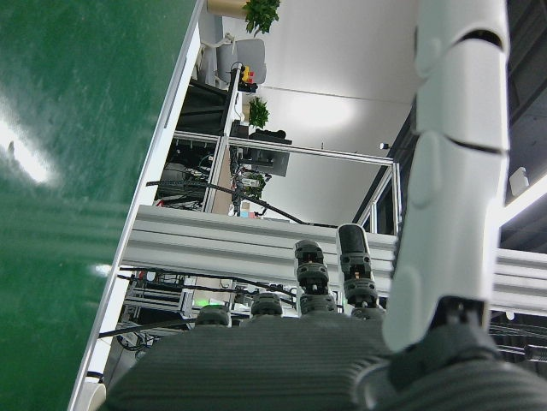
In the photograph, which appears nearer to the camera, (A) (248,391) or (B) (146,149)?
(A) (248,391)

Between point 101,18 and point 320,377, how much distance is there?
20.1cm

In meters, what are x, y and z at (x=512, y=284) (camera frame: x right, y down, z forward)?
(0.248, 0.079, 0.413)

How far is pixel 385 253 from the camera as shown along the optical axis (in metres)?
0.42

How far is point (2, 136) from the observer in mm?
140

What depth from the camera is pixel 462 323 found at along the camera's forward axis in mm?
99

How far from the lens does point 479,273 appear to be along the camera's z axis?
0.351 feet

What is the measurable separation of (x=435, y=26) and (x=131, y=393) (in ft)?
0.45

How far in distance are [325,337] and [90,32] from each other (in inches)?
7.06

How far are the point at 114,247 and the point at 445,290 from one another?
0.770ft

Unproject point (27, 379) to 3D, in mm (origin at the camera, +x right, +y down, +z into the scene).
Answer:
(-119, 83, 190)

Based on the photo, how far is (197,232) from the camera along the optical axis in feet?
1.36

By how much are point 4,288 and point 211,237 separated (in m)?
0.26

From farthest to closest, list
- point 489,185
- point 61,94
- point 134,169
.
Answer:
1. point 134,169
2. point 61,94
3. point 489,185

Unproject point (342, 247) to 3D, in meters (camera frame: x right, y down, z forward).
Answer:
(0.045, 0.026, 0.264)

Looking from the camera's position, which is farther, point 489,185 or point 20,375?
point 20,375

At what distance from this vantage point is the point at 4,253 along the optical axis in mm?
155

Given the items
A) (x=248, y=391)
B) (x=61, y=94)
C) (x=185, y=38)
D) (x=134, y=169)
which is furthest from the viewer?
(x=185, y=38)

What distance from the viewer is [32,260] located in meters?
0.18

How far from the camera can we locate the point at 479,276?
107 millimetres

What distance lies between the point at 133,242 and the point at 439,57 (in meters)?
0.35

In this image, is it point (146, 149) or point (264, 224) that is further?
point (264, 224)

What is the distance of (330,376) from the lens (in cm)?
9.1
